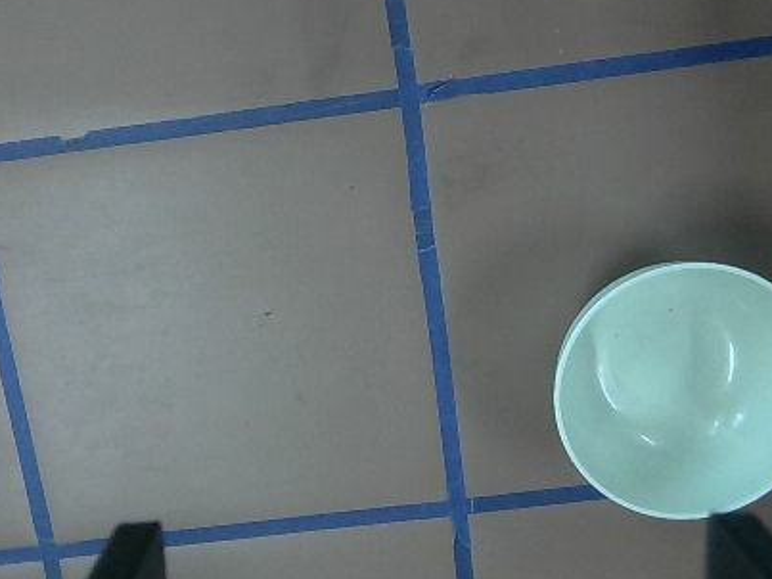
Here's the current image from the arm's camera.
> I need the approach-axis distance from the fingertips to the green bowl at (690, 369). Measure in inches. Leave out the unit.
12.9
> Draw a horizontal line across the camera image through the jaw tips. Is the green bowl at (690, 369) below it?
no
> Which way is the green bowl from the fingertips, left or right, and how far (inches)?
6.6 right
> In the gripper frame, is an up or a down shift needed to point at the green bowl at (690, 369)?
down
